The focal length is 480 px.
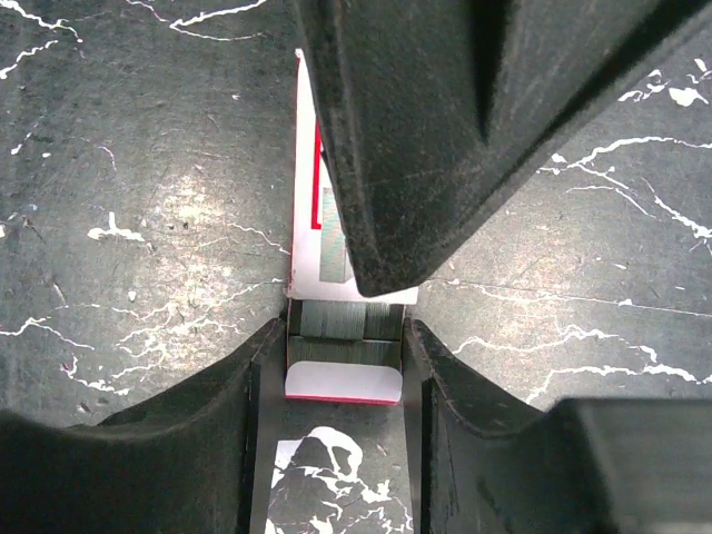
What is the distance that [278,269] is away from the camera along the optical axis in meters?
0.151

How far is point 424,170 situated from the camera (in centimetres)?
6.9

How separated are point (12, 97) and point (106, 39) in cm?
3.2

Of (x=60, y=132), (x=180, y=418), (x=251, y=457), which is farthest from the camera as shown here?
(x=60, y=132)

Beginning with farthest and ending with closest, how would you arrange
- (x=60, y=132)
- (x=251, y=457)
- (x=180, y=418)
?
(x=60, y=132)
(x=251, y=457)
(x=180, y=418)

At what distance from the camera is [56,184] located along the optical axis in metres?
0.145

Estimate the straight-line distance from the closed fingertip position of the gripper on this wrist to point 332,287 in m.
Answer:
0.017

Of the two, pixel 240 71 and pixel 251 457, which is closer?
pixel 251 457

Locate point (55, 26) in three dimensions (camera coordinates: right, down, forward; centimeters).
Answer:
(-8.7, -6.9, 14.0)

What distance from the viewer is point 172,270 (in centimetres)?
15.0

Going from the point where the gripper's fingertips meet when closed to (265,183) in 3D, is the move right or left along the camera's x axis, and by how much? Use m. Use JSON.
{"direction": "left", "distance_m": 0.024}

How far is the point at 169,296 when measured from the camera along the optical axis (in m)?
0.150

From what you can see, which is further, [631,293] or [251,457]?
[631,293]

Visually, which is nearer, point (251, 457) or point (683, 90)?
point (251, 457)

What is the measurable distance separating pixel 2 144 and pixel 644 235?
0.201 metres

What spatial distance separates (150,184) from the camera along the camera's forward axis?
14.7 centimetres

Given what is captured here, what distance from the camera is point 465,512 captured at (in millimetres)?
61

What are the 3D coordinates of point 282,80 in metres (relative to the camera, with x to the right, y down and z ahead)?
(-0.022, -0.056, 0.145)

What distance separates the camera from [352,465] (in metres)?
0.160

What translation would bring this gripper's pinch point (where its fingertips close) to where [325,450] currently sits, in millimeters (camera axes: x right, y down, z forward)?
(-6, 41, 9)

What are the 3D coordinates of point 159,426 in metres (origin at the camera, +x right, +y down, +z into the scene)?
(-0.027, 0.022, 0.067)

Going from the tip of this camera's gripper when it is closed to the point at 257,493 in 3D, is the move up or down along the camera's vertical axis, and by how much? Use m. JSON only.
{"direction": "down", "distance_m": 0.028}

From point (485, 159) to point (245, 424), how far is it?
0.064 meters

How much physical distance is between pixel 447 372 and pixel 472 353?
0.211 ft

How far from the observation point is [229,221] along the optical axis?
149 millimetres

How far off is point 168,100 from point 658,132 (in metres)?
0.154

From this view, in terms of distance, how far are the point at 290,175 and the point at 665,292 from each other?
0.130 m
